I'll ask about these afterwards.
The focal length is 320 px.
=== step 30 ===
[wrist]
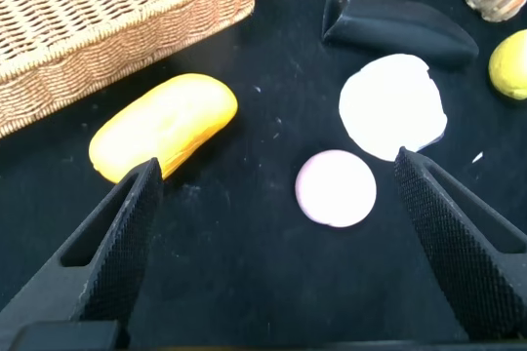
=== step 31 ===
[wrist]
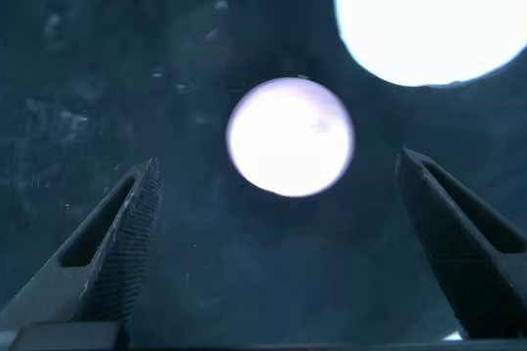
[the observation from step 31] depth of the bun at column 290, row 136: 16.8 centimeters.
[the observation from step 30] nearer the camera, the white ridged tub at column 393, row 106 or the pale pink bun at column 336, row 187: The pale pink bun.
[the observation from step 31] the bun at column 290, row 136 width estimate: 7.2 centimeters.
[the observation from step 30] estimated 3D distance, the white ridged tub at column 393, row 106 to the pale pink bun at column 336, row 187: 11.0 centimeters.
